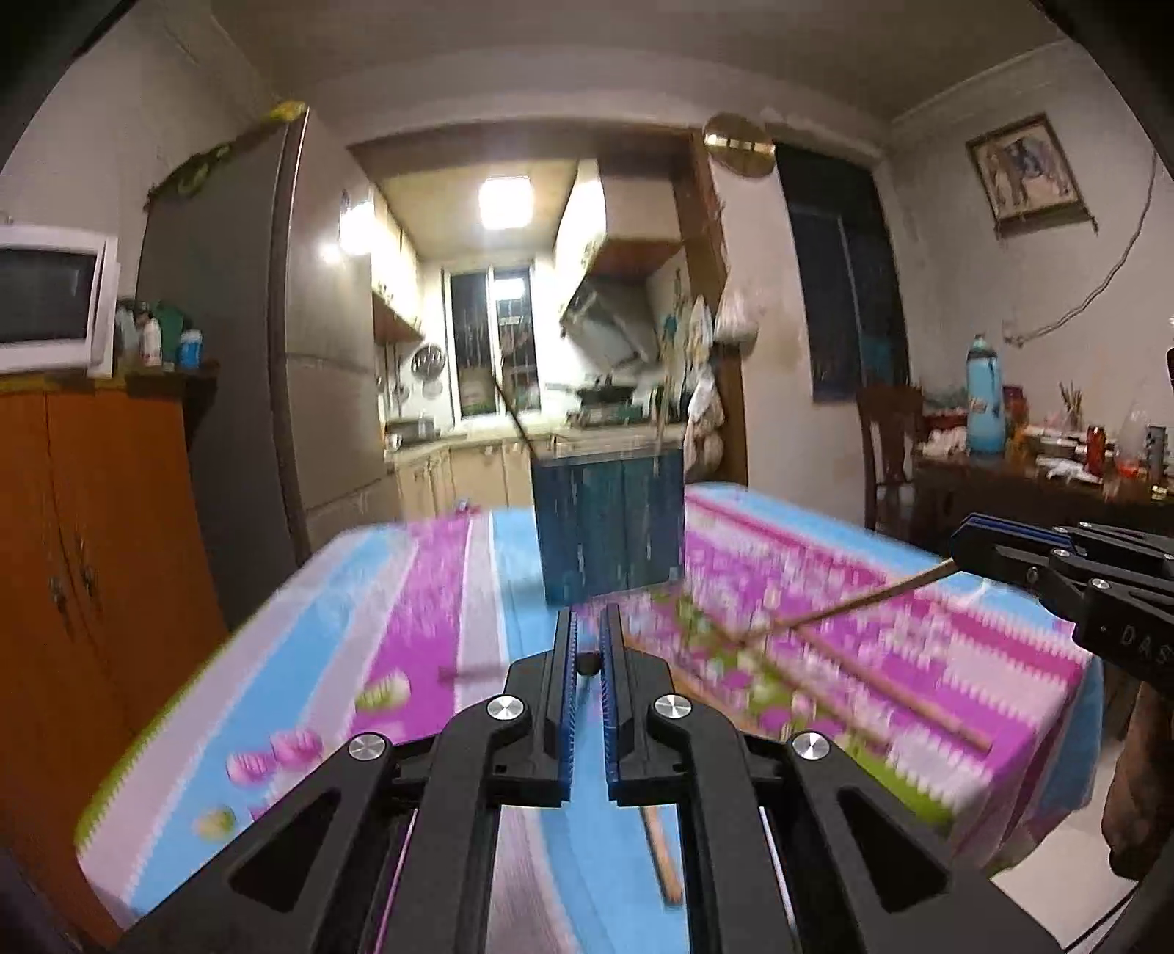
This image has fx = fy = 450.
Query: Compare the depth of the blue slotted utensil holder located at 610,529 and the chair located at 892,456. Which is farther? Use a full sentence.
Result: Between the blue slotted utensil holder located at 610,529 and the chair located at 892,456, the more distant from the lens is the chair.
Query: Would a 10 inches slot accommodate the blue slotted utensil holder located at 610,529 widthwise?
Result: yes
